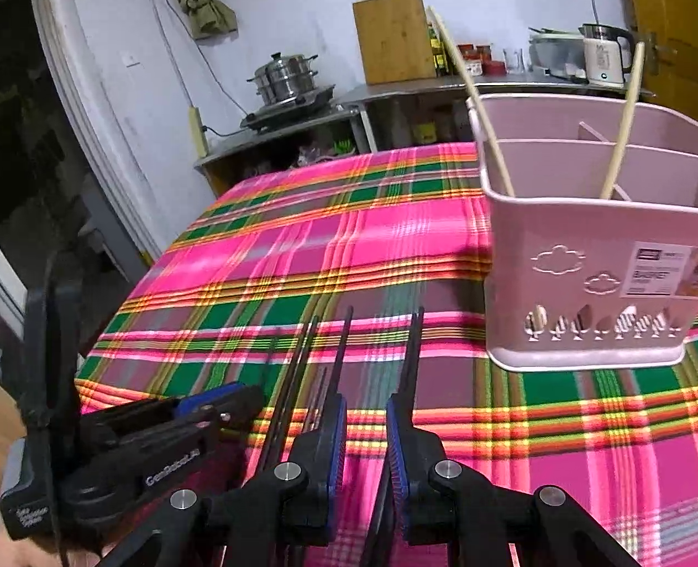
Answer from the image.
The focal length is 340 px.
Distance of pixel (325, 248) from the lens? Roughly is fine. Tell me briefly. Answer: The distance from the camera to pixel (325, 248) is 34 centimetres.
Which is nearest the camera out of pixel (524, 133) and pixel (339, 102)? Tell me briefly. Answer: For pixel (524, 133) versus pixel (339, 102), closer to the camera is pixel (524, 133).
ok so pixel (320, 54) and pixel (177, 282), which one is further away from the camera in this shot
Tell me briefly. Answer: Measured from the camera, the farther of pixel (320, 54) and pixel (177, 282) is pixel (320, 54).
